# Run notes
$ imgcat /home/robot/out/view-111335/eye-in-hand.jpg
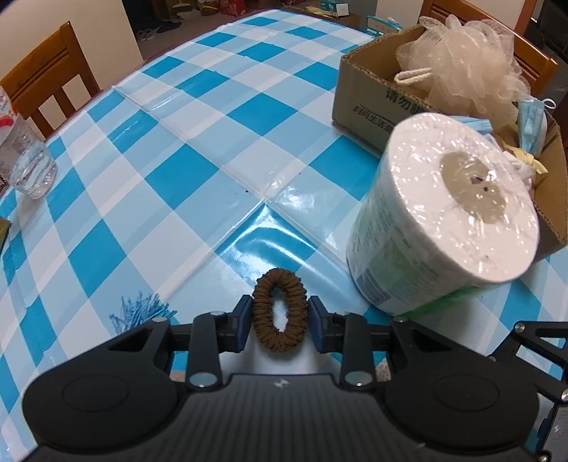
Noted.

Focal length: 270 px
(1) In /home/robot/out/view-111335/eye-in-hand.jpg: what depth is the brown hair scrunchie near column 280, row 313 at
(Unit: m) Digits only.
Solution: 0.176
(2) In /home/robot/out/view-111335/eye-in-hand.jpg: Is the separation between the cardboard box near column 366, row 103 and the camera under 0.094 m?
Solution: no
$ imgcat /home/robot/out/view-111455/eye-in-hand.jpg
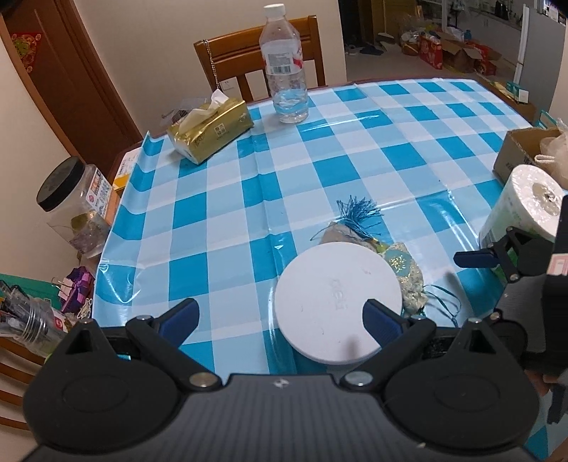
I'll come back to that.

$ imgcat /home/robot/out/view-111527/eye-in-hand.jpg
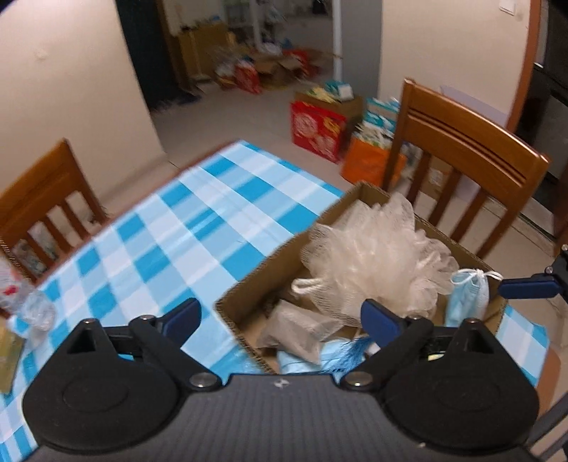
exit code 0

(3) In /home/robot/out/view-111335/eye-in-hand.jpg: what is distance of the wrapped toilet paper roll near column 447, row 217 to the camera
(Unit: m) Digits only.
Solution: 0.095
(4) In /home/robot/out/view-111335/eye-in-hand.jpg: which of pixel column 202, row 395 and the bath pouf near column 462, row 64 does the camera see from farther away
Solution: bath pouf near column 462, row 64
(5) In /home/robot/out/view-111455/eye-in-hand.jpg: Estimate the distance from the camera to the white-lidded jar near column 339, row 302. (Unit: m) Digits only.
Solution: 0.189
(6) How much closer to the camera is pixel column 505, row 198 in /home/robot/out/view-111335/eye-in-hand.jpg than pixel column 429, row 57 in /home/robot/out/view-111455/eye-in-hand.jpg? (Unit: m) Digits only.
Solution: 2.098
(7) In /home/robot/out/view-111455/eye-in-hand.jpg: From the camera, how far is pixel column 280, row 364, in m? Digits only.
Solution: 0.235
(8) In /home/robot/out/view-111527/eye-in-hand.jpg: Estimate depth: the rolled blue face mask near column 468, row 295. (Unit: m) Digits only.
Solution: 0.231
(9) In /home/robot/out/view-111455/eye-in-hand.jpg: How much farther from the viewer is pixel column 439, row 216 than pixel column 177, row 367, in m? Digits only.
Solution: 0.227
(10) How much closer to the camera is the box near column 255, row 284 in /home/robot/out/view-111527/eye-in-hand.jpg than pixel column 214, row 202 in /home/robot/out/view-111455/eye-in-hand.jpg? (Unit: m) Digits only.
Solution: 0.091
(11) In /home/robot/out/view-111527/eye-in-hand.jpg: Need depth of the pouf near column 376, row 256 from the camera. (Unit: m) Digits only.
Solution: 0.222
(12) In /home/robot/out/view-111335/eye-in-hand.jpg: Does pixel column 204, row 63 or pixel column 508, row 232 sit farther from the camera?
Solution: pixel column 204, row 63
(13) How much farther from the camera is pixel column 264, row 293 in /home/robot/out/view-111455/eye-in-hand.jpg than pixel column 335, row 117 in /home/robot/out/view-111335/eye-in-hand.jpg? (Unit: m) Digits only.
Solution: 0.039
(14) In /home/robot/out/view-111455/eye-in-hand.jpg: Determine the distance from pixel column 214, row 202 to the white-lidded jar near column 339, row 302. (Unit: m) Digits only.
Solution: 0.252
